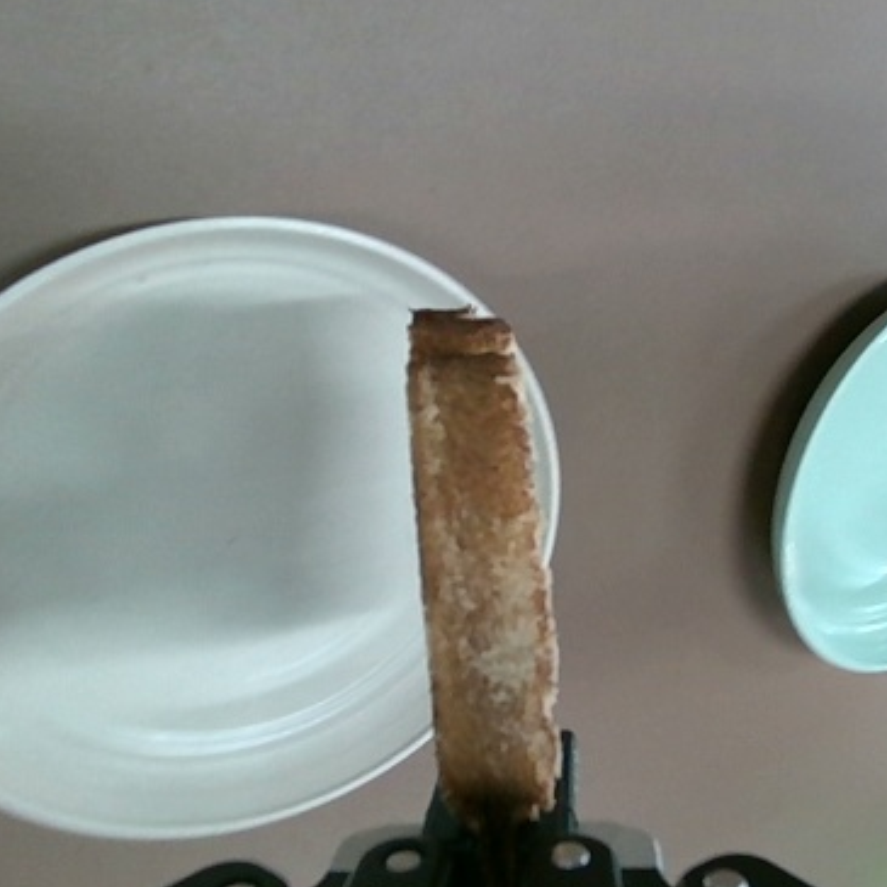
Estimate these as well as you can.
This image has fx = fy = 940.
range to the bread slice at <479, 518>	5 inches
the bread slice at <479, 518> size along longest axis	3 inches
